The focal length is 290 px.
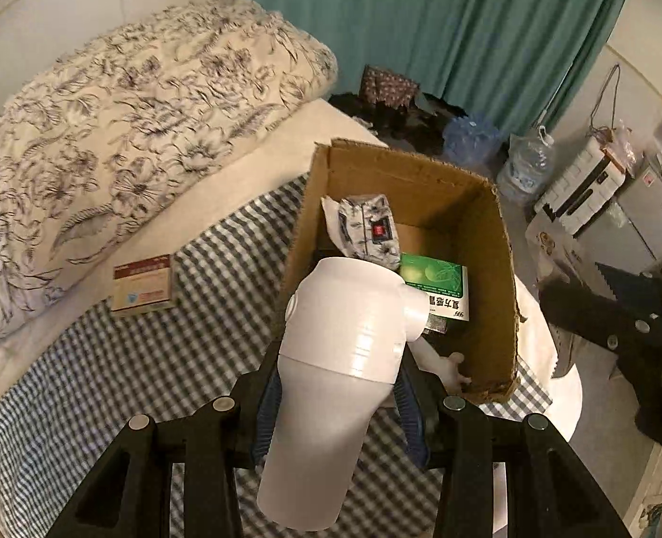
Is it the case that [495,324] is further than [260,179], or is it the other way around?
[260,179]

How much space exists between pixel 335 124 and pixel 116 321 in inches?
22.47

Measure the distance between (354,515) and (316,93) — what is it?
805mm

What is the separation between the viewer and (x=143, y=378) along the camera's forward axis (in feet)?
1.051

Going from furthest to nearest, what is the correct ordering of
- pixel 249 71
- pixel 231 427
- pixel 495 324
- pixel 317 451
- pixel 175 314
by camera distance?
1. pixel 249 71
2. pixel 175 314
3. pixel 495 324
4. pixel 317 451
5. pixel 231 427

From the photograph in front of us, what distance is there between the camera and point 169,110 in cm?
39.0

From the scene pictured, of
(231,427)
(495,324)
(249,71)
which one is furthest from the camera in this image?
(249,71)

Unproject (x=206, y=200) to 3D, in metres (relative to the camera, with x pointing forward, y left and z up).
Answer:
(0.459, 0.213, 0.117)

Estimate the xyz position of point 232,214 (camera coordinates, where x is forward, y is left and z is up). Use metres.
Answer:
(0.451, 0.161, 0.089)

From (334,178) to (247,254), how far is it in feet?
0.553

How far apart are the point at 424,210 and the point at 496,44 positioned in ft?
6.733

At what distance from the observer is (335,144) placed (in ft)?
1.147

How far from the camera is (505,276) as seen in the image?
0.959 feet

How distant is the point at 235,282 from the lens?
0.400 m

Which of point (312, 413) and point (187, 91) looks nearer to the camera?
point (312, 413)

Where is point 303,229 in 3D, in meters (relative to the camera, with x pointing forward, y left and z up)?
(0.309, 0.030, 0.042)

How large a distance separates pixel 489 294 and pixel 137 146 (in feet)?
1.818

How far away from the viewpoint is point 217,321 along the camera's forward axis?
1.220 ft

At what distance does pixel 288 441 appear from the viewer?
90 mm

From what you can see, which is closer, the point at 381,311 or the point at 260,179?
the point at 381,311

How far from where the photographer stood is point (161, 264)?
0.380m

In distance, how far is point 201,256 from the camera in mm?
411

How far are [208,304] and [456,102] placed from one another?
97.01 inches
